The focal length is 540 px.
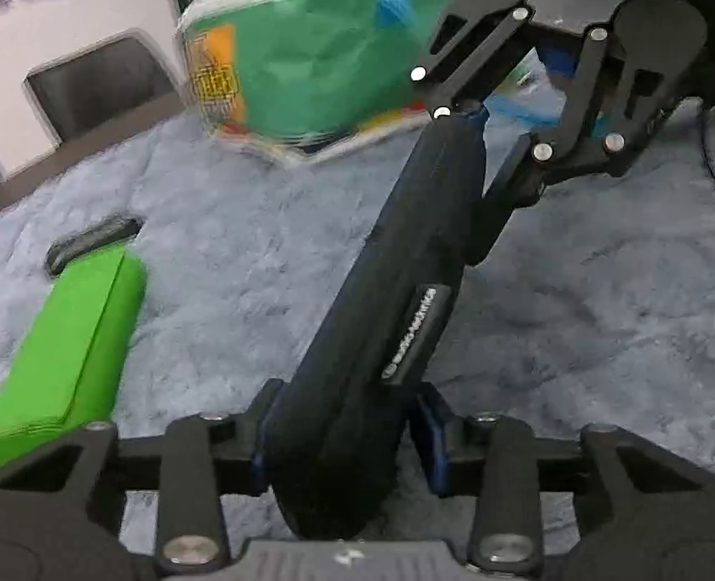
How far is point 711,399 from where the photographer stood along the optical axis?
146mm

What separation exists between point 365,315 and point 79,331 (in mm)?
166

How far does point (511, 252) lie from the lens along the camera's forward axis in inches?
9.73

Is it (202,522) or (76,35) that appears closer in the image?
(202,522)

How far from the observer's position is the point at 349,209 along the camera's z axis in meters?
0.317

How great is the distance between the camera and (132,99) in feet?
4.924

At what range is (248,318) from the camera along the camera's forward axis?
24.3 centimetres

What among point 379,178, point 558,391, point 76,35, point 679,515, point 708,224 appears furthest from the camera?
point 76,35

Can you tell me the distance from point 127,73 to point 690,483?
1784mm

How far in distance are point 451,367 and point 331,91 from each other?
24.2cm

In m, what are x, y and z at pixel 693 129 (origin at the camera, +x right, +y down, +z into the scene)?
(0.244, -0.114, 0.324)

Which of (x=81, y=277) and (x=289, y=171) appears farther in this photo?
(x=289, y=171)

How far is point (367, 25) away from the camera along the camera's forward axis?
34.2cm

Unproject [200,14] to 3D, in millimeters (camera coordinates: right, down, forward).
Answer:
(-139, -242, 417)

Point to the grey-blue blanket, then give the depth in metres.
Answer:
(607,294), 0.203 metres

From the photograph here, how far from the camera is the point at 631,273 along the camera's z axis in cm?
21.0

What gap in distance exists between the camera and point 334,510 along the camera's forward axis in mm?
112

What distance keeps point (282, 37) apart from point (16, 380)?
288 mm
